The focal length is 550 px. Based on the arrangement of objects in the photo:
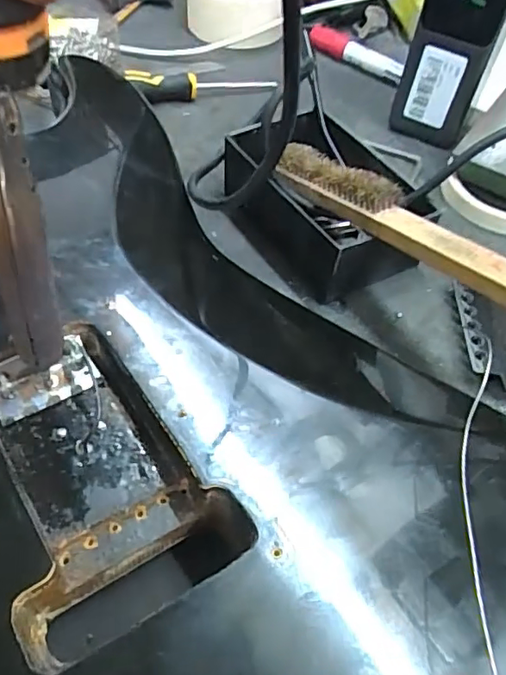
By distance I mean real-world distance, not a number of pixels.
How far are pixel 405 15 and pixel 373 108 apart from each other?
0.436 ft

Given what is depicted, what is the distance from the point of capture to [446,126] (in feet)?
1.410

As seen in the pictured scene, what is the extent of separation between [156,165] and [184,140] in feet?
0.378

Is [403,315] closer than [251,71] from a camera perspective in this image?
Yes

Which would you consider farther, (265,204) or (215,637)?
(265,204)

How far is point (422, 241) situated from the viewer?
277mm

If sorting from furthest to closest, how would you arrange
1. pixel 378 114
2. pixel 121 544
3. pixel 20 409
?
pixel 378 114 > pixel 20 409 > pixel 121 544

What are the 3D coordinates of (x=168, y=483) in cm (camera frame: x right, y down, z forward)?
(-3.4, 6.0, 21.6)

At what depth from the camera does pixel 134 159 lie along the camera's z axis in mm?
318

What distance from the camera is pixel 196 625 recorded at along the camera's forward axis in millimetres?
166

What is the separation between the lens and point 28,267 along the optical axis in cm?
17.1

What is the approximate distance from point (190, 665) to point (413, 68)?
41.2 cm

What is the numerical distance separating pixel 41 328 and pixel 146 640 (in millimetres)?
109

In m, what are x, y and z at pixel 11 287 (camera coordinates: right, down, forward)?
(-0.078, -0.015, 0.175)

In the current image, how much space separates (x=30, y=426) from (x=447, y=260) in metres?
0.202

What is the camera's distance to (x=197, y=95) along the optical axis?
45.8cm

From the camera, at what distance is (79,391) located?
235 millimetres

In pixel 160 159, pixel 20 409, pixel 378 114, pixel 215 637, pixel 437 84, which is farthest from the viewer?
pixel 378 114

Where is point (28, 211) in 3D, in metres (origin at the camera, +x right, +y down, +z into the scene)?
(-0.064, -0.035, 0.157)

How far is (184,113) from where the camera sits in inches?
17.68

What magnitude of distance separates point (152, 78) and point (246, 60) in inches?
3.98

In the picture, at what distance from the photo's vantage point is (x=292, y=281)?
1.104 ft

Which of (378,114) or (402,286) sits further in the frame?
(378,114)
